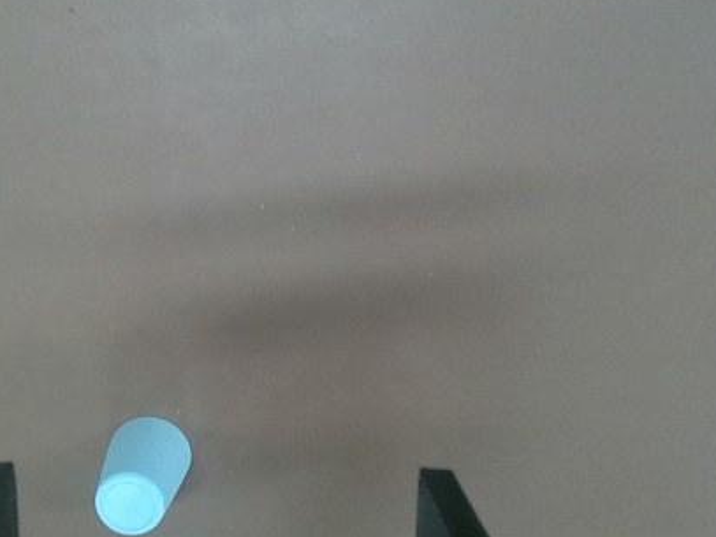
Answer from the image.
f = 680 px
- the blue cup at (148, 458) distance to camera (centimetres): 56.4
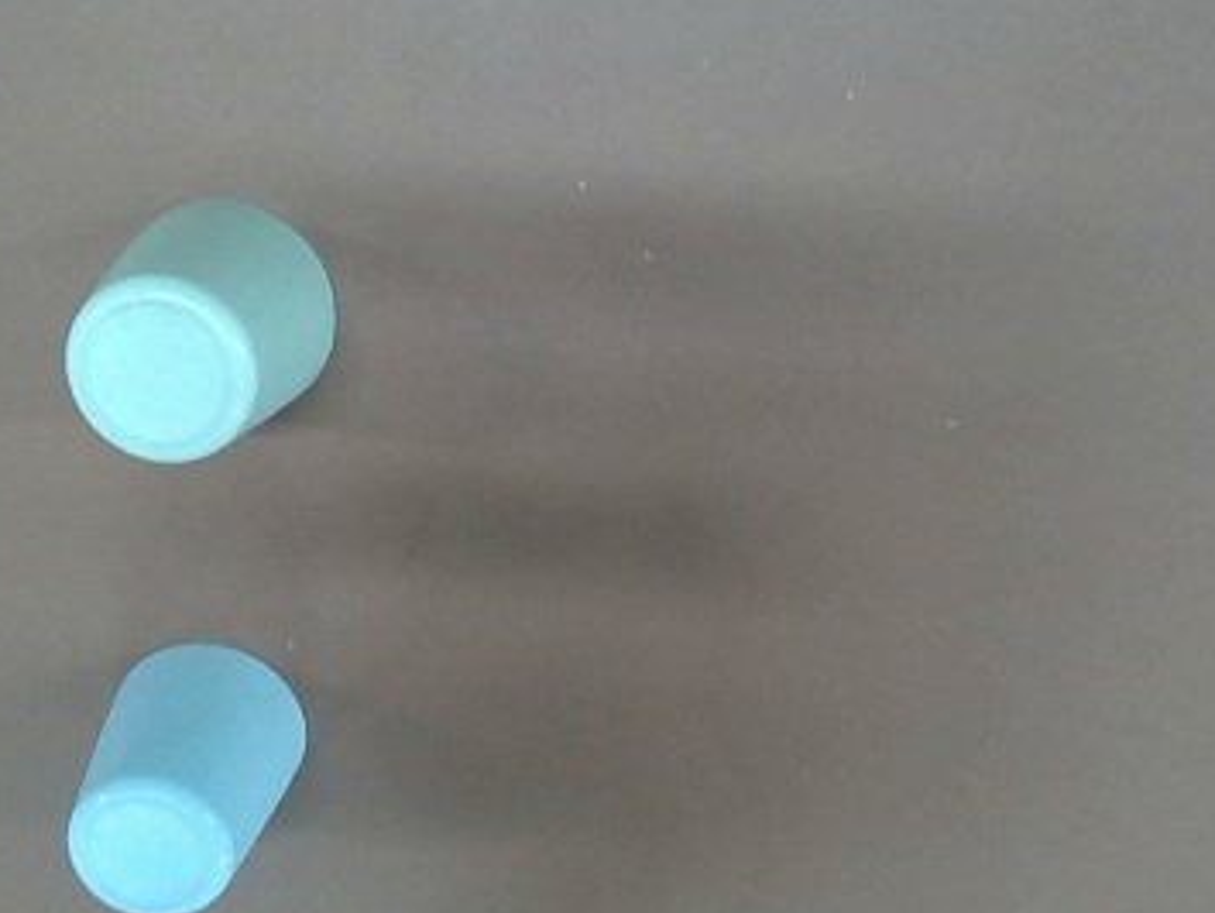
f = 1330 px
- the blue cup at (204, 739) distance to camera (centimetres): 46.2
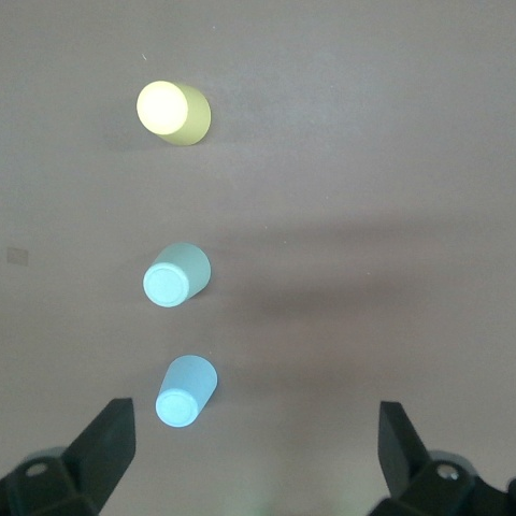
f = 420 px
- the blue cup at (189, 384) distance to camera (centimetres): 55.1
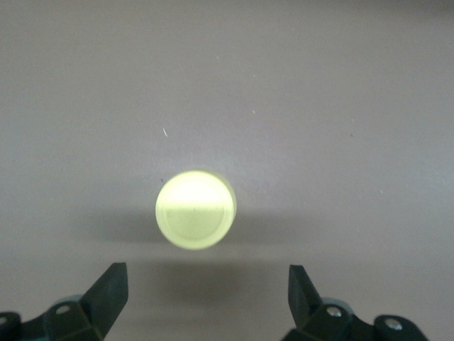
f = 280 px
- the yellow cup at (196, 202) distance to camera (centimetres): 19.1
